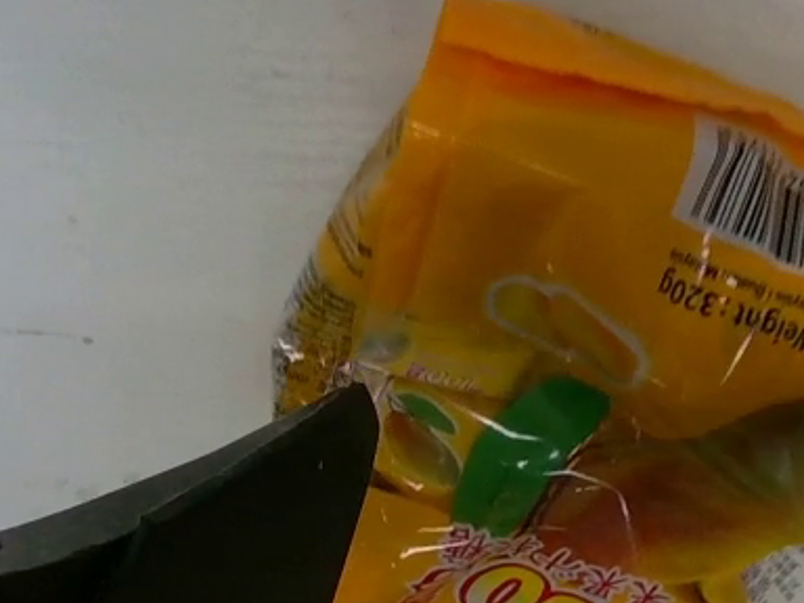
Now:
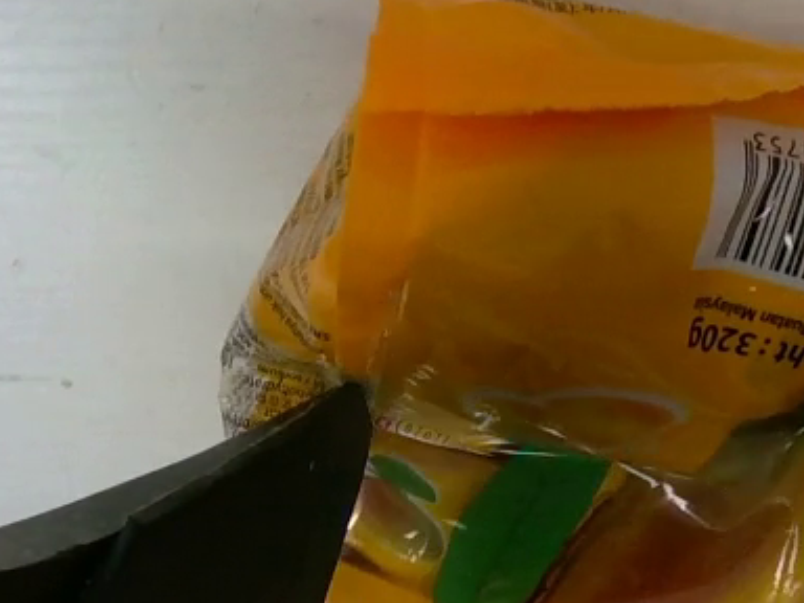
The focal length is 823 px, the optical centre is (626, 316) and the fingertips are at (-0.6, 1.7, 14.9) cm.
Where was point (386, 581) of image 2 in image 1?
[410, 500]
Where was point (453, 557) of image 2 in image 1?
[468, 477]
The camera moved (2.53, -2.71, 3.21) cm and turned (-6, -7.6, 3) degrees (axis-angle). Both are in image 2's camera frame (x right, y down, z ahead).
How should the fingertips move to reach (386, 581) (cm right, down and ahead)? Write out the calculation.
Same point in image 1: (410, 500)
Lens distortion: small
Without the rotation = (410, 500) rotated by (6, 7.6, -3) degrees = (533, 416)
Parallax in y = 416 - 581 = -165 px
Pixels from centre = 416 - 316 = 100 px
Depth = (focal length · move down - pixels from centre · move ahead) / parallax = (823 · (-2.71) - 100 · 3.21) / (-165) = (-2230.33 - 321) / (-165) = -2551.33 / (-165) = 15.5 cm
Right of the camera = (x - centre x) · depth / focal length = (386 - 626) · 15.5 / 823 = -4.5 cm
Down from the camera = (y - centre y) · depth / focal length = (581 - 316) · 15.5 / 823 = 5.0 cm
Offset = (right, down, depth) - fingertips = (-4.5, 5.0, 15.5) - (-0.6, 1.7, 14.9) = (-3.9, 3.3, 0.6) cm
Between the fingers? no
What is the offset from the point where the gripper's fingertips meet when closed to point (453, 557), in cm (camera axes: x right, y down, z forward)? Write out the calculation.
Same point in image 1: (468, 477)
Lens distortion: small
Without the rotation = (468, 477) rotated by (6, 7.6, -3) degrees = (587, 392)
Parallax in y = 392 - 557 = -165 px
Pixels from centre = 392 - 316 = 76 px
Depth = (focal length · move down - pixels from centre · move ahead) / parallax = (823 · (-2.71) - 76 · 3.21) / (-165) = (-2230.33 - 243.96) / (-165) = -2474.29 / (-165) = 15.0 cm
Right of the camera = (x - centre x) · depth / focal length = (453 - 626) · 15.0 / 823 = -3.2 cm
Down from the camera = (y - centre y) · depth / focal length = (557 - 316) · 15.0 / 823 = 4.4 cm
Offset = (right, down, depth) - fingertips = (-3.2, 4.4, 15.0) - (-0.6, 1.7, 14.9) = (-2.6, 2.7, 0.1) cm
Between the fingers? no
